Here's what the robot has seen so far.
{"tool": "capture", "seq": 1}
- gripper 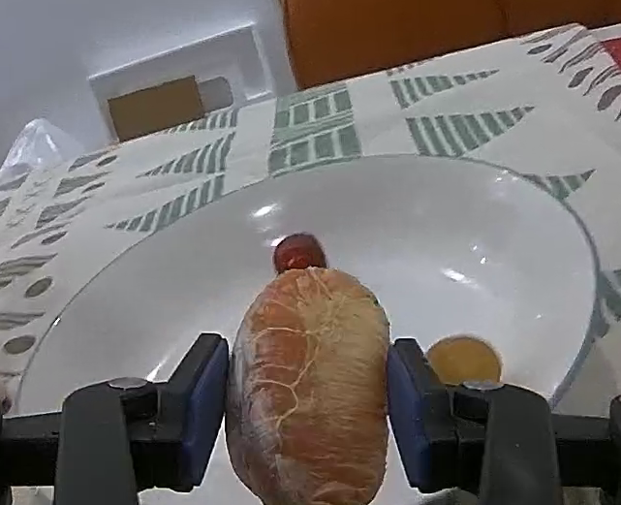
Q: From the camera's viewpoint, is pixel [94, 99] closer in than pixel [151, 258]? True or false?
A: false
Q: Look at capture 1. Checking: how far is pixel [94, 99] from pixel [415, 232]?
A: 167.4 cm
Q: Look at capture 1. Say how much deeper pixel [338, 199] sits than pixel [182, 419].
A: 21.8 cm
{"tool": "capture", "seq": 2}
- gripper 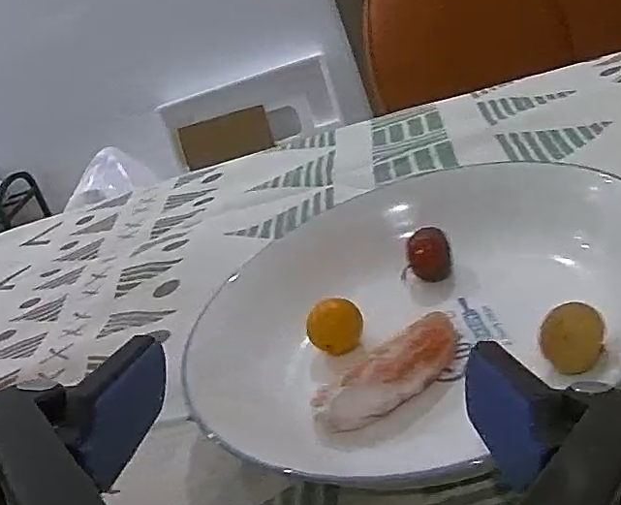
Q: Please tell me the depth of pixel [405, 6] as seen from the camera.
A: 74.3 cm
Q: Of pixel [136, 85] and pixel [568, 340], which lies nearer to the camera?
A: pixel [568, 340]
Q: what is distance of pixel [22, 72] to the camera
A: 187.4 cm
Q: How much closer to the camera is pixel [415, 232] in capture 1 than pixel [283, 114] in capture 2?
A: 153.0 cm
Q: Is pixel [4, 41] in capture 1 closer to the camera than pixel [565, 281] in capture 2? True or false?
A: false
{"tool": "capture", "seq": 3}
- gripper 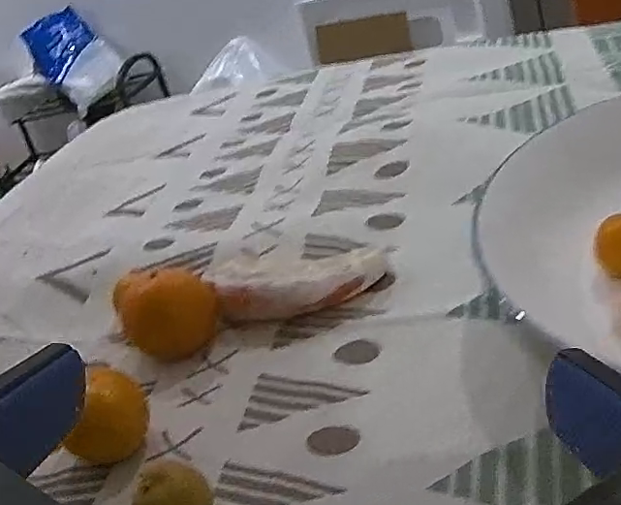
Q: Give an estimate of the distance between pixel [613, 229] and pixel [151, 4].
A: 188.6 cm
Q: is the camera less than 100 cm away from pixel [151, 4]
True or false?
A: false
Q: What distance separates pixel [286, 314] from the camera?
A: 31.0 cm
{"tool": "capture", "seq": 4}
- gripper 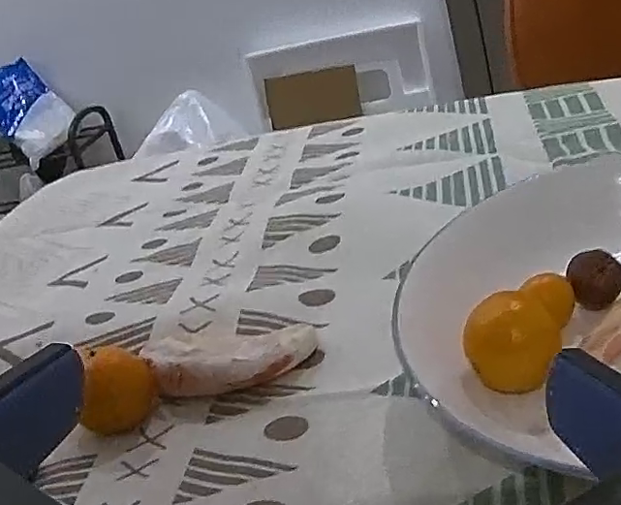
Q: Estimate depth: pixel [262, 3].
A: 176.5 cm
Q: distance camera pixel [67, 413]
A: 11.9 cm
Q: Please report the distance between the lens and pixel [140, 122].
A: 201.5 cm
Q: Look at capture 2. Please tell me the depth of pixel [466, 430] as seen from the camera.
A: 25.4 cm
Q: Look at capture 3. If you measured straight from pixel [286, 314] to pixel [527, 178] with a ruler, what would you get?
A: 11.8 cm
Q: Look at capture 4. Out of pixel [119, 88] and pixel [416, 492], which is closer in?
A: pixel [416, 492]
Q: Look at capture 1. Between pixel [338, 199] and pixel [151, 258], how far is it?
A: 8.7 cm
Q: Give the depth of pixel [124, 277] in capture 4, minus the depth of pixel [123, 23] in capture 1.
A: -126.3 cm
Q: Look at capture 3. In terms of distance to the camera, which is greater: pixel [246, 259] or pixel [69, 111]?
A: pixel [69, 111]
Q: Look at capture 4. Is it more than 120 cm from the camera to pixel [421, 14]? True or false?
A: true
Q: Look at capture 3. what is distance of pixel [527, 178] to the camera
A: 29.6 cm
